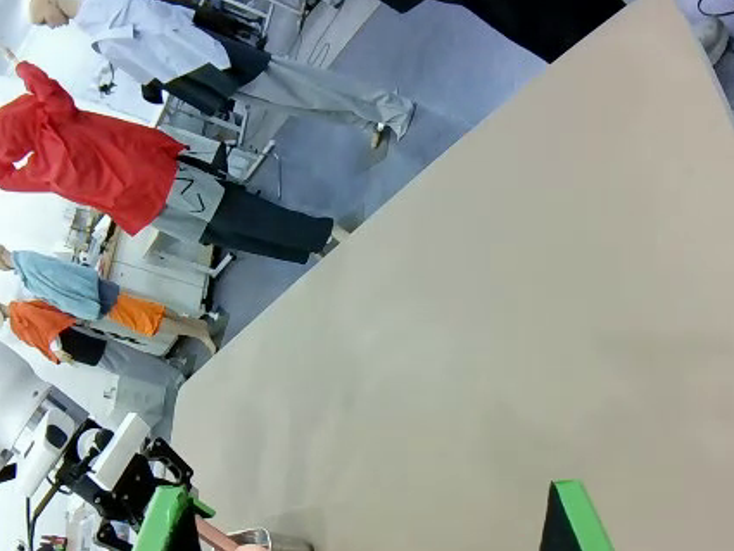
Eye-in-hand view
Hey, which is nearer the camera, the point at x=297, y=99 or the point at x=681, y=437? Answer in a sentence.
Looking at the point at x=297, y=99 and the point at x=681, y=437, the camera sits closer to the point at x=681, y=437.
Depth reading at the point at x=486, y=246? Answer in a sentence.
Measured from the camera, the point at x=486, y=246 is 20.9 inches away.
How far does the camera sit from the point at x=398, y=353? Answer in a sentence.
The distance between the lens and the point at x=398, y=353 is 23.4 inches.
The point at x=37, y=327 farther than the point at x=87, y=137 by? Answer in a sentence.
The additional distance from the camera to the point at x=37, y=327, beyond the point at x=87, y=137, is 75.4 inches.
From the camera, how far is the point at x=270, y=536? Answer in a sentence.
The photo places the point at x=270, y=536 at a depth of 23.9 inches.
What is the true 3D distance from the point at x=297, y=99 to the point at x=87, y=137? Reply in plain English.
Straight-line distance, the point at x=297, y=99 to the point at x=87, y=137: 33.8 inches.
